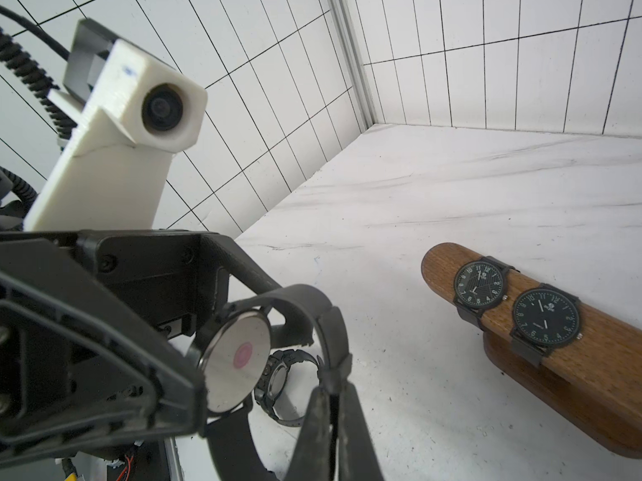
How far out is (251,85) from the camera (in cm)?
62.3

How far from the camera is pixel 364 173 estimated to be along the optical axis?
631 millimetres

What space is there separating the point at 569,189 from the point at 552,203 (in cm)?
3.1

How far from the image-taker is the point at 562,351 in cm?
18.9

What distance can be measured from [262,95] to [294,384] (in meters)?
0.564

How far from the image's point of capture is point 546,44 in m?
0.417

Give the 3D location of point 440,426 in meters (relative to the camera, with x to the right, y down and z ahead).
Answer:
(0.111, 0.160, 0.256)

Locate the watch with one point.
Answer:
[238, 359]

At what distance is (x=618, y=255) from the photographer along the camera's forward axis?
0.289m

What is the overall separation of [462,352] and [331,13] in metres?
0.738

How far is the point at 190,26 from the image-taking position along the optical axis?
53.8 centimetres

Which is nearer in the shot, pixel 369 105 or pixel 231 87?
pixel 231 87

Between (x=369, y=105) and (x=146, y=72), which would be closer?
(x=146, y=72)

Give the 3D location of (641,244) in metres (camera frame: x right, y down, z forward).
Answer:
(0.343, 0.004, 0.287)

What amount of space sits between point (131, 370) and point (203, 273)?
75 millimetres

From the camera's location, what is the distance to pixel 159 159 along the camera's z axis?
0.456ft

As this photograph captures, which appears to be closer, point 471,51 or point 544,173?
point 544,173

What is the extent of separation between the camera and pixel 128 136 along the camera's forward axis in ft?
0.394
